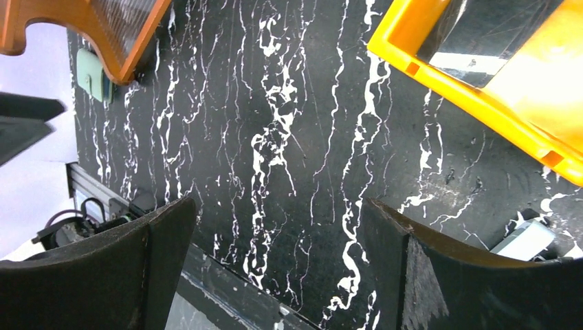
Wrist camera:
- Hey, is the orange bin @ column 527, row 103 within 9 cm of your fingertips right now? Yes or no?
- no
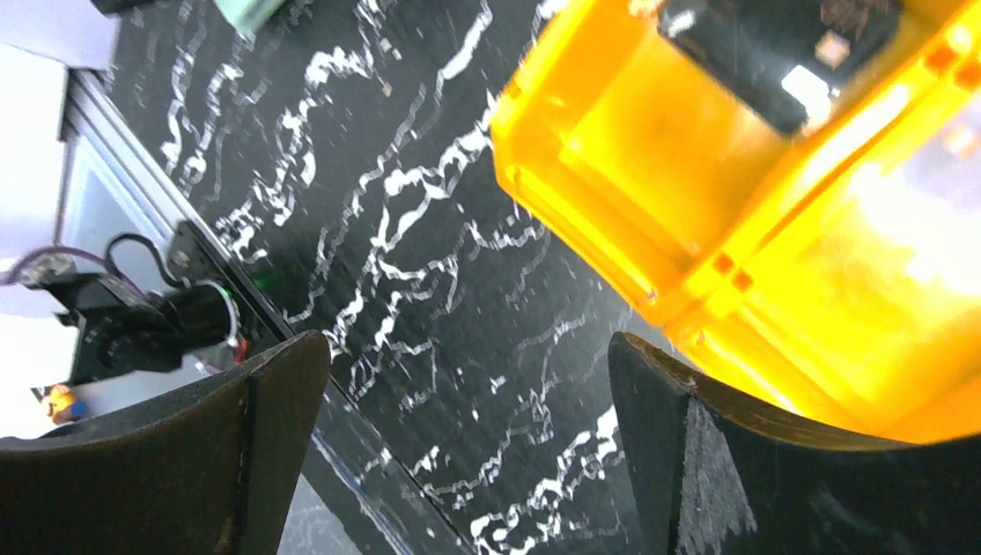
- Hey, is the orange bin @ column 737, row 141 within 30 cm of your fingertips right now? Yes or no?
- yes
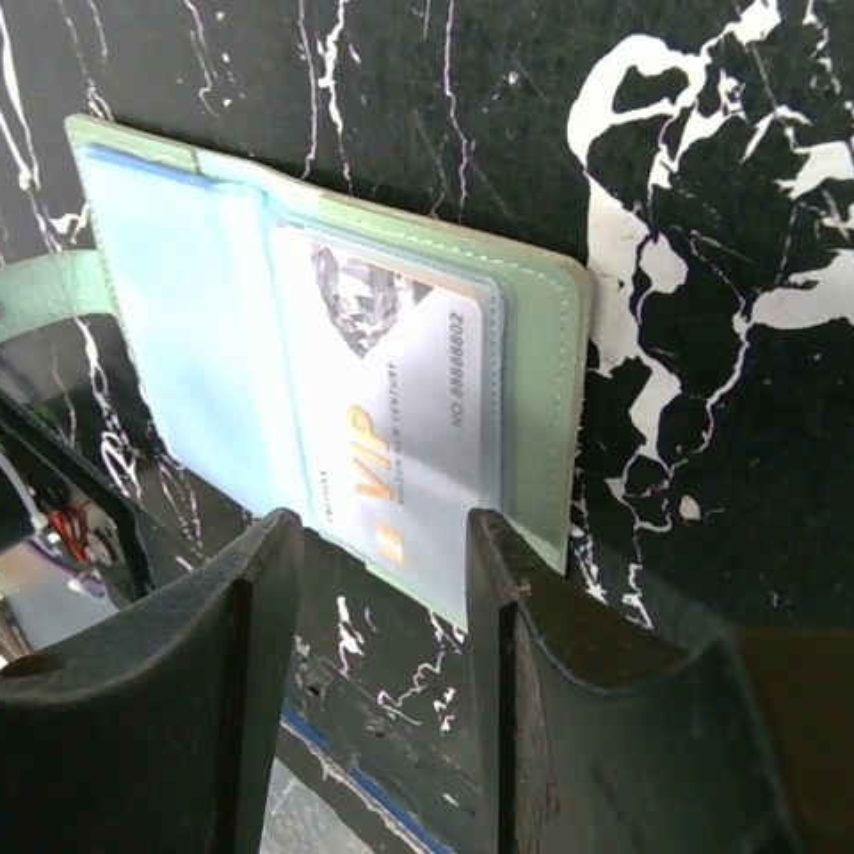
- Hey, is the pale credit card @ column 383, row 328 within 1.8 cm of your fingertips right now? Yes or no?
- no
